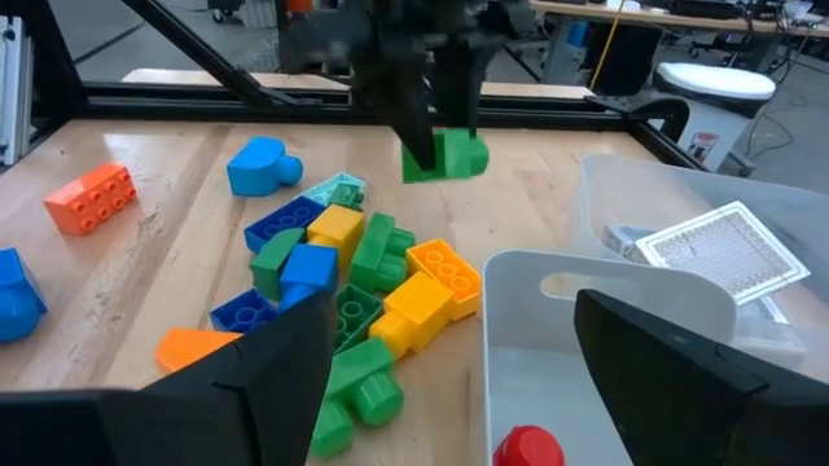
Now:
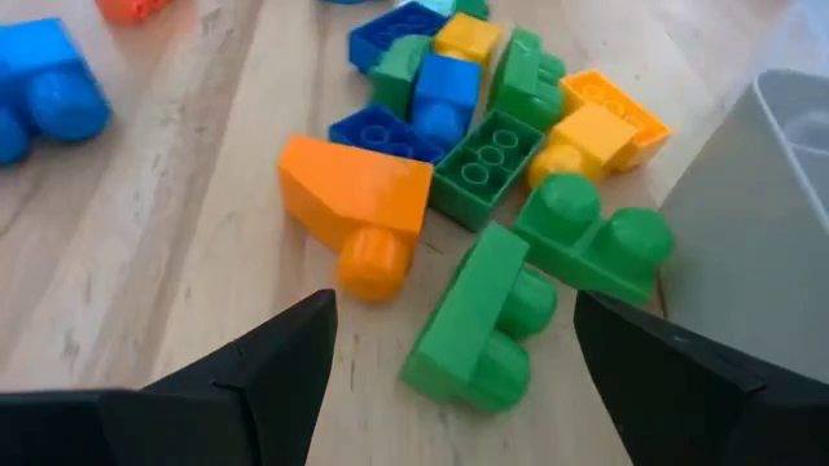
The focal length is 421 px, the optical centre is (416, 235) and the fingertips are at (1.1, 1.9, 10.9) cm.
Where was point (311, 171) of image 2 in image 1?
[179, 357]
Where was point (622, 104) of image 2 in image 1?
[455, 265]
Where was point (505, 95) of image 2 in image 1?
[354, 271]
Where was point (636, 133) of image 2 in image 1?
[454, 294]
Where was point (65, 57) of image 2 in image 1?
[11, 280]
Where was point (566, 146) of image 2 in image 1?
[394, 313]
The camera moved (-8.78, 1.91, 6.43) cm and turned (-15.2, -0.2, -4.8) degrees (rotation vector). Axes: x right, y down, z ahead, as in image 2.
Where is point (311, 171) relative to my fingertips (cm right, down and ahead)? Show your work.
In image 1: (179, 357)
Lens distortion: small
Corrected for the turn = (179, 357) rotated by (15.2, 0.2, 4.8) degrees = (184, 223)
Shift in x = 184 - 311 = -127 px
Pixels from centre = 184 - 416 = -232 px
Depth = (focal length × move right - pixels from centre × move ahead) / shift = (421 × (-8.78) - (-232) × 6.43) / (-127) = (-3696.38 - (-1491.76)) / (-127) = -2204.62 / (-127) = 17.4 cm
Right of the camera = (x - centre x) × depth / focal length = (311 - 416) × 17.4 / 421 = -4.3 cm
Down from the camera = (y - centre y) × depth / focal length = (171 - 235) × 17.4 / 421 = -2.6 cm
Offset = (right, down, depth) - fingertips = (-4.3, -2.6, 17.4) - (1.1, 1.9, 10.9) = (-5.4, -4.5, 6.5) cm
Between the fingers? no
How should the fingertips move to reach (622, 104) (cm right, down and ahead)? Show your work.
In image 1: (455, 265)
Lens distortion: small
Corrected for the turn = (455, 265) rotated by (15.2, 0.2, 4.8) degrees = (459, 156)
Shift in x = 459 - 622 = -163 px
Pixels from centre = 459 - 416 = 43 px
Depth = (focal length × move right - pixels from centre × move ahead) / shift = (421 × (-8.78) - 43 × 6.43) / (-163) = (-3696.38 - 276.49) / (-163) = -3972.87 / (-163) = 24.4 cm
Right of the camera = (x - centre x) × depth / focal length = (622 - 416) × 24.4 / 421 = 11.9 cm
Down from the camera = (y - centre y) × depth / focal length = (104 - 235) × 24.4 / 421 = -7.6 cm
Offset = (right, down, depth) - fingertips = (11.9, -7.6, 24.4) - (1.1, 1.9, 10.9) = (10.8, -9.5, 13.5) cm
Between the fingers? no
